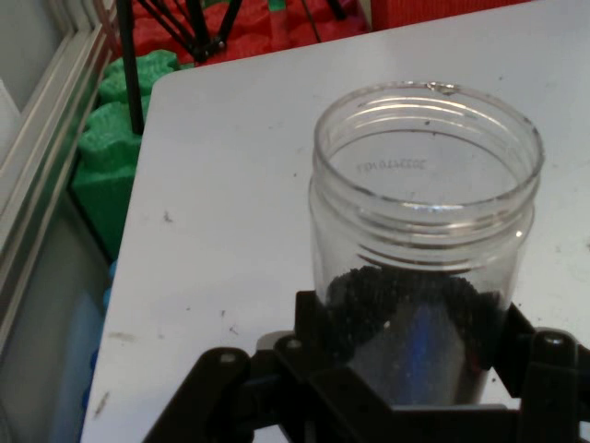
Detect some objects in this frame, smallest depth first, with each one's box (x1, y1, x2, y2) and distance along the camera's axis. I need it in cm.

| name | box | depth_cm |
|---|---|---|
| green plastic block | [78, 102, 141, 173] | 73.1 |
| green plastic block | [72, 162, 136, 259] | 75.6 |
| black tripod | [116, 0, 346, 135] | 86.7 |
| green plastic block | [99, 50, 180, 103] | 88.1 |
| red plastic block | [134, 0, 367, 65] | 94.0 |

